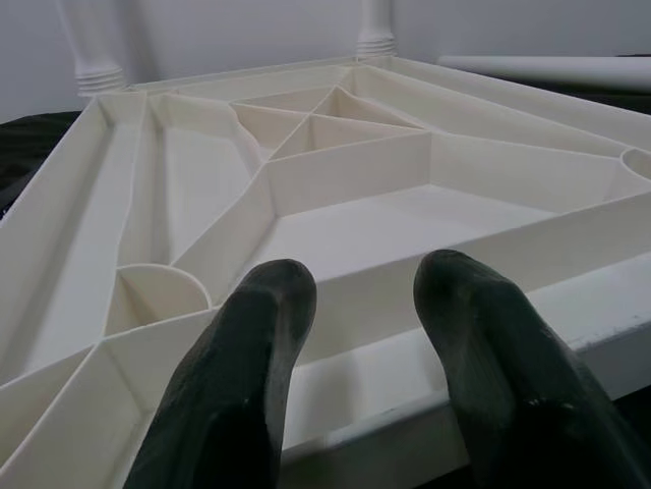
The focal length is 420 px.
Determine whether the surface at (333, 123) or the surface at (585, 218) is closer to the camera. The surface at (585, 218)
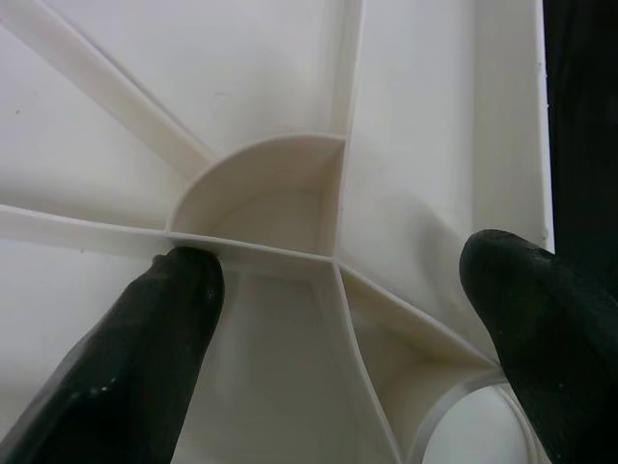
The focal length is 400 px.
Determine whether the surface at (405, 202) or the surface at (320, 426) is closer to the camera. The surface at (320, 426)
